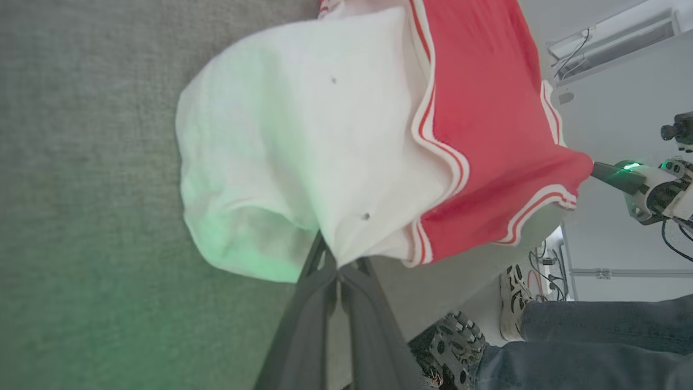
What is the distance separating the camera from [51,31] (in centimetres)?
8.5

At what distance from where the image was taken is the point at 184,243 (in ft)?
0.355

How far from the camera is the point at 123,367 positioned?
97mm

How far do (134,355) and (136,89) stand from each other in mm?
99

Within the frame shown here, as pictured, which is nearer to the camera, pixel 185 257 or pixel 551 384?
pixel 185 257

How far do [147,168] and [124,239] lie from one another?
2.7 centimetres

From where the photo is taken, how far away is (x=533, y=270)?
1.140m

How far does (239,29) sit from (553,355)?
73.9cm

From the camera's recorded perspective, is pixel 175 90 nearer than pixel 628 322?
Yes

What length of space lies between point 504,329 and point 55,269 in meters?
1.017

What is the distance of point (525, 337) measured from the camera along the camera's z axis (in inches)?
31.30

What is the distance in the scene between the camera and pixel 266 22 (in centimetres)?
13.0

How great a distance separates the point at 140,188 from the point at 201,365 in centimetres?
7.6

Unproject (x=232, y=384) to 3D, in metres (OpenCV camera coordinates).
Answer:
(-0.050, 0.083, 0.120)

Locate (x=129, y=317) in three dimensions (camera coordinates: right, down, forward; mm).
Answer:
(-79, 45, 98)

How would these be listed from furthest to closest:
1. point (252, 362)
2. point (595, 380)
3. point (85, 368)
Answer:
point (595, 380) → point (252, 362) → point (85, 368)

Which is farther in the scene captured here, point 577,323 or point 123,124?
point 577,323

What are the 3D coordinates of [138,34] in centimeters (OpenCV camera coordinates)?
(-8.0, -6.2, 10.0)

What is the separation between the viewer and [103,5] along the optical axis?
9.4cm

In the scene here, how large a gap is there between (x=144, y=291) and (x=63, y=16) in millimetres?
103

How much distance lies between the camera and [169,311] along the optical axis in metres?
0.105

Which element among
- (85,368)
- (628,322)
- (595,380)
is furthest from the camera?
(628,322)

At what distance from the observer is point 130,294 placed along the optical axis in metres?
0.098
